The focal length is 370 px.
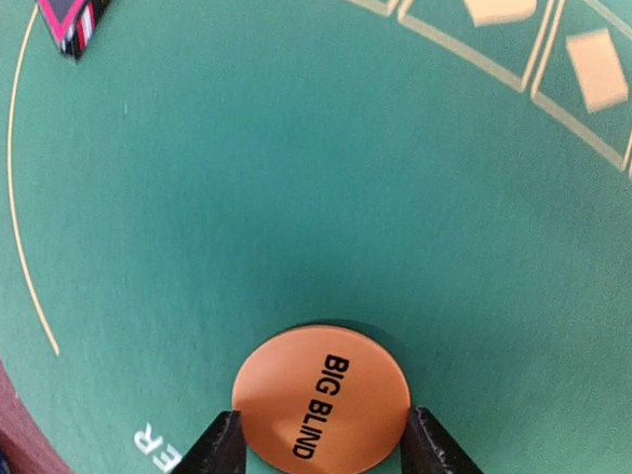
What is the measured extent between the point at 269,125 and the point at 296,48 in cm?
2.4

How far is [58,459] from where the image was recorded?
0.341ft

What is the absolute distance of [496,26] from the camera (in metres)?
0.089

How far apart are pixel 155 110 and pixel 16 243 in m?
0.070

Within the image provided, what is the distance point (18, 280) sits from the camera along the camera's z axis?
0.323ft

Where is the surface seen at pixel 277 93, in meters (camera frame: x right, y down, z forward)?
(-0.010, -0.038, 0.093)

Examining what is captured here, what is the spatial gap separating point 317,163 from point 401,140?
0.023m

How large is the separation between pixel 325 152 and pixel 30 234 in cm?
10.1

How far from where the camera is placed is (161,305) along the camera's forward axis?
96mm

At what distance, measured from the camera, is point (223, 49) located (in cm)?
9.3

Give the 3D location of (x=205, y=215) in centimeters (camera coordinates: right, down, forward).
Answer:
(-2.9, -0.6, 9.5)

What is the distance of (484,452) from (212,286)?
3.89 inches

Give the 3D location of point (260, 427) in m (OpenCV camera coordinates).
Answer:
(-0.015, 0.051, 0.090)

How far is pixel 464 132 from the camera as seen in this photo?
3.59 inches

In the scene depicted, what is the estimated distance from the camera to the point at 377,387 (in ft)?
0.290

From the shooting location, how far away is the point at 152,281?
0.096 metres

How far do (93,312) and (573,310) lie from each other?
0.485 ft

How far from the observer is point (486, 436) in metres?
0.094
